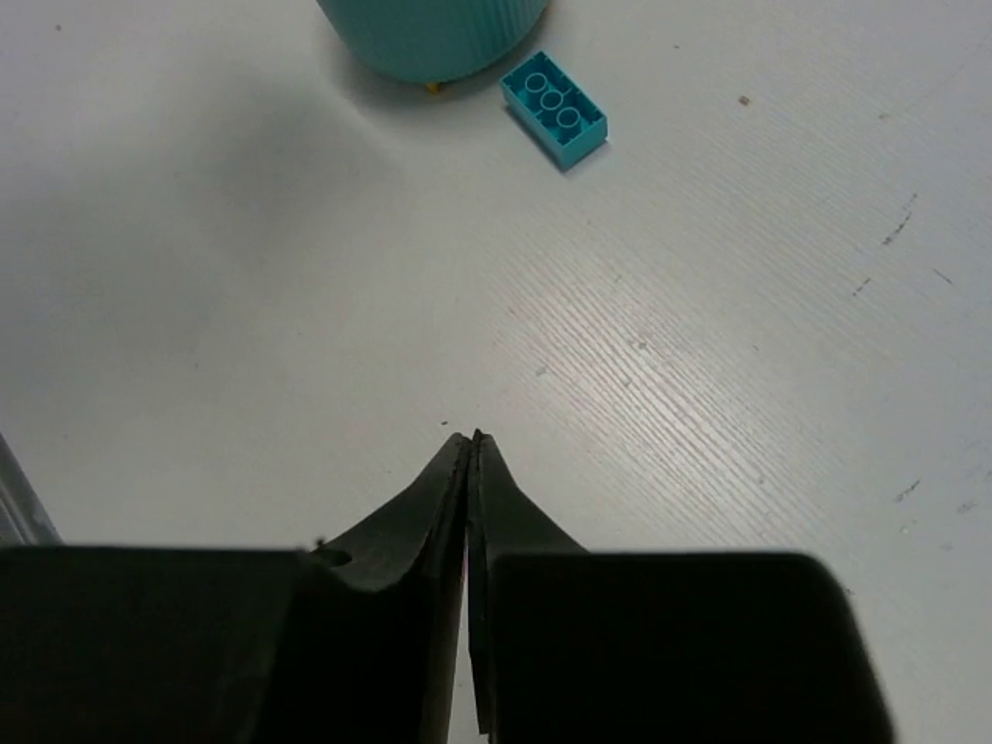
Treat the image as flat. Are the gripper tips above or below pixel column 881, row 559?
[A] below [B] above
B
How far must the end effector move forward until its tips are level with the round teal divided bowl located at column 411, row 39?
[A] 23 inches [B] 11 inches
B
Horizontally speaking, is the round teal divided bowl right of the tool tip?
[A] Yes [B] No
B
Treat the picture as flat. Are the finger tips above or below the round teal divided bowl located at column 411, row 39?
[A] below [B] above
A
